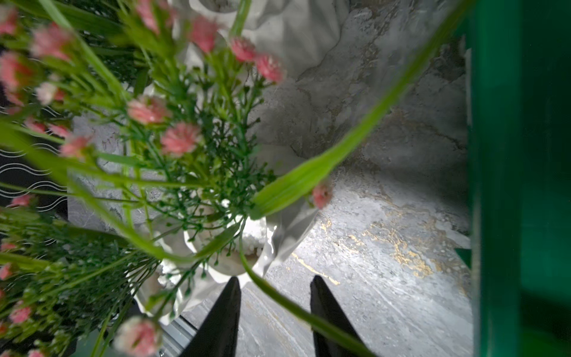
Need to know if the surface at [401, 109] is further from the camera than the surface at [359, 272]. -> No.
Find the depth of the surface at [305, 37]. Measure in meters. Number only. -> 0.136
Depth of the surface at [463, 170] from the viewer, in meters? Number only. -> 0.131
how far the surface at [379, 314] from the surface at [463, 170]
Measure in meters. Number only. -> 0.120
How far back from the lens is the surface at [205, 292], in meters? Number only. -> 0.178
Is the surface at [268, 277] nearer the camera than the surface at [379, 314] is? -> No.
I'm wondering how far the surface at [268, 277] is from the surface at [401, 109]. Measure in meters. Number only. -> 0.188
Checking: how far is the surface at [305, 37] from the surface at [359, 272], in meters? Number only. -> 0.174
